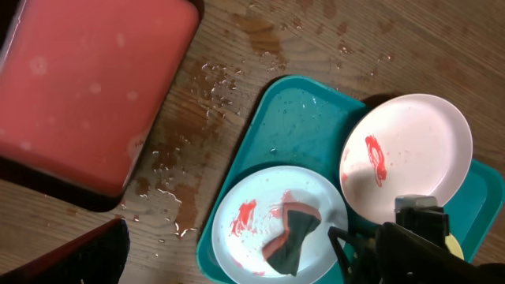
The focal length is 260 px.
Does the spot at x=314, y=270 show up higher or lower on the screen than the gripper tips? lower
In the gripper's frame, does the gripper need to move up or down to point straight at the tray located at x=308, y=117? down
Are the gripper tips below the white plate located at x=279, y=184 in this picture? yes
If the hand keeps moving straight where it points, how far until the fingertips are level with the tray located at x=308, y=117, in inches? 9.8 inches
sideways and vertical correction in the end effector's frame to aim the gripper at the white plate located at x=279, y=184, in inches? right 1.4 inches / down 5.2 inches
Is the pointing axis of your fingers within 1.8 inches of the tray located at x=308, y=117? no
